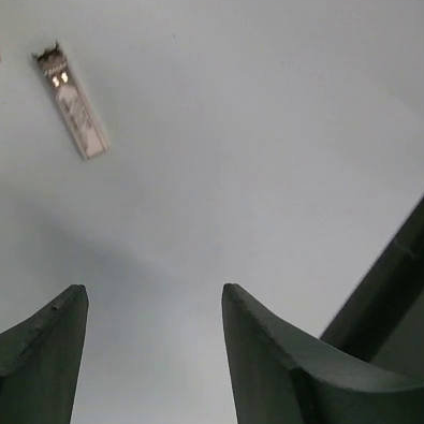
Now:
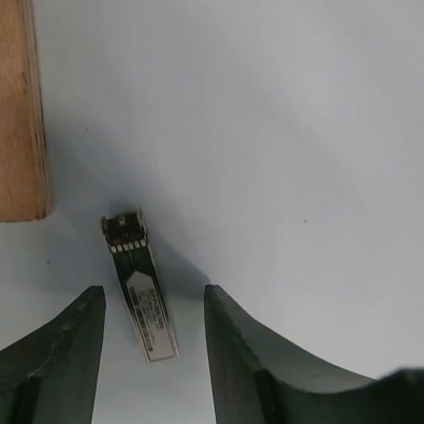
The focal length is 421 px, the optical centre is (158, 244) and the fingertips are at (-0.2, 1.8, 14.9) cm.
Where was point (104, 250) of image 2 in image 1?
[38, 75]
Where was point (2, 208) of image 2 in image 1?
out of view
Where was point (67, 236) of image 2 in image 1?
[12, 73]
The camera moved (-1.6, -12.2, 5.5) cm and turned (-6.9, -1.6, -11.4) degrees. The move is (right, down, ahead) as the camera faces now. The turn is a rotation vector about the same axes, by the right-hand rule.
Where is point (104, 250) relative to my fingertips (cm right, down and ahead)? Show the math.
Same point in image 1: (38, 75)
Lens distortion: small
Corrected for the turn = (38, 75) rotated by (6.9, 1.6, 11.4) degrees = (86, -6)
Disparity in y = -6 − 250 = -256 px
Pixels from centre = -6 − 244 = -250 px
Depth = (focal length × move down − pixels from centre × move ahead) ÷ disparity = (421 × (-12.2) − (-250) × 5.5) ÷ (-256) = (-5136.2 − (-1375)) ÷ (-256) = -3761.2 ÷ (-256) = 14.7 cm
Right of the camera = (x − centre x) × depth ÷ focal length = (104 − 158) × 14.7 ÷ 421 = -1.9 cm
Down from the camera = (y − centre y) × depth ÷ focal length = (250 − 244) × 14.7 ÷ 421 = 0.2 cm
From the fingertips = (right, down, depth) − fingertips = (-1.9, 0.2, 14.7) − (-0.2, 1.8, 14.9) = (-1.7, -1.6, -0.2) cm
Between the fingers? maybe
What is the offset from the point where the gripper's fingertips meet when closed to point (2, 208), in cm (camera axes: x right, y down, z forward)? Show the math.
Same point in image 1: out of view, so can't triangulate
Depth ≈ 13.6 cm
Right of the camera = (x − centre x) × depth ÷ focal length = (2 − 158) × 13.6 ÷ 421 = -5.0 cm
Down from the camera = (y − centre y) × depth ÷ focal length = (208 − 244) × 13.6 ÷ 421 = -1.2 cm
From the fingertips = (right, down, depth) − fingertips = (-5.0, -1.2, 13.6) − (-0.2, 1.8, 14.9) = (-4.8, -3.0, -1.3) cm
Between the fingers? no
